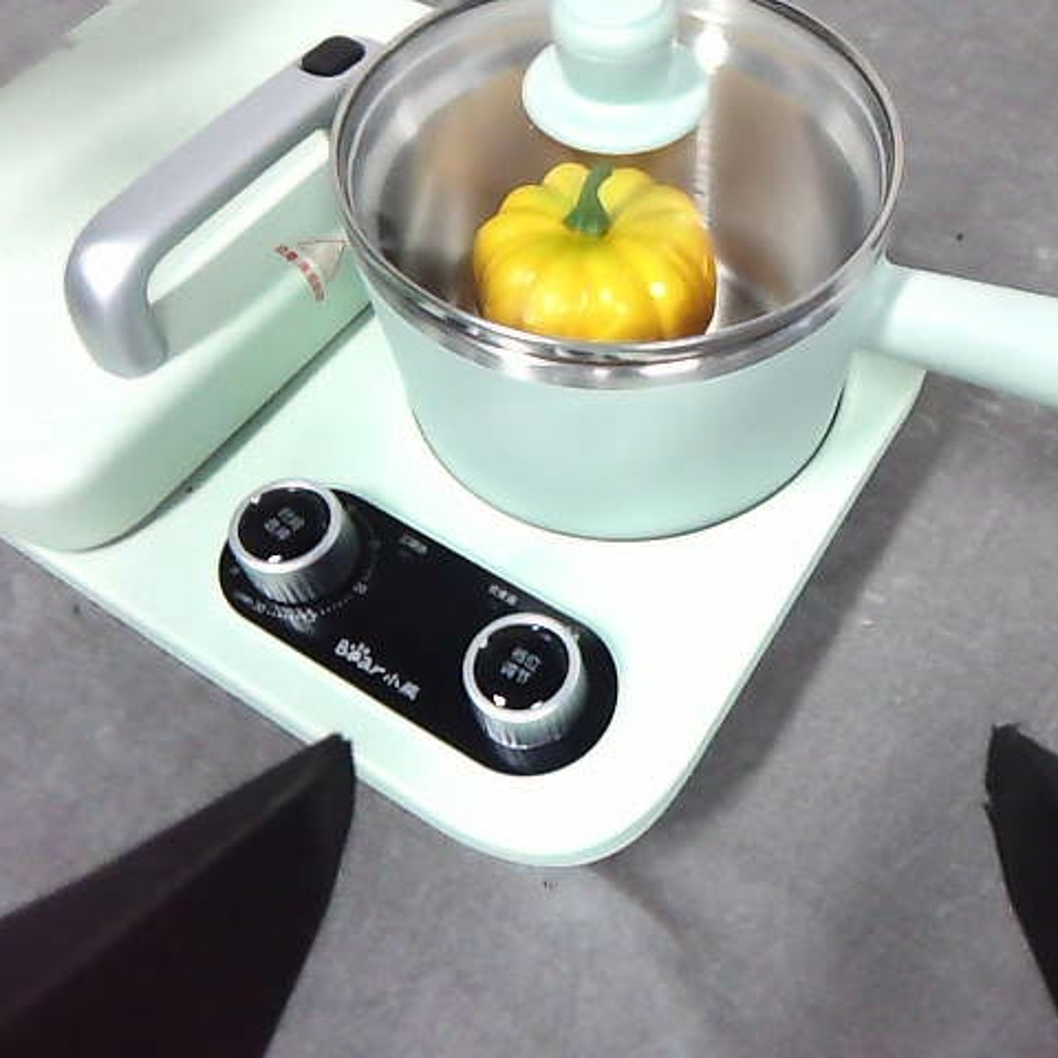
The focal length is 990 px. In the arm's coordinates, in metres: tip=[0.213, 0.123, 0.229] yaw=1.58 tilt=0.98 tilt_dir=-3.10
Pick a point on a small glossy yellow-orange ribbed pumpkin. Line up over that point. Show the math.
Small glossy yellow-orange ribbed pumpkin: pixel (596, 252)
Spot straight below the gripper: (697, 1035)
Gap right in the image ~ -0.028 m
Gap up in the image ~ 0.203 m
Image right, in the arm's axes = (cos(yaw), sin(yaw)) = (cos(1.58), sin(1.58)) = (-0.009, 1.000)
Image up, in the arm's axes = (-sin(yaw), cos(yaw)) = (-1.000, -0.009)
Move = gap right * image right + gap up * image up = -0.028 * (-0.009, 1.000) + 0.203 * (-1.000, -0.009) = (-0.203, -0.030) m
New position = tip + move = (0.213, 0.123) + (-0.203, -0.030) = (0.010, 0.093) m
Distance to move = sqrt((-0.203)**2 + (-0.030)**2) = 0.205 m
Lined up already (within 0.02 m)? 0.205 >= 0.02, so no
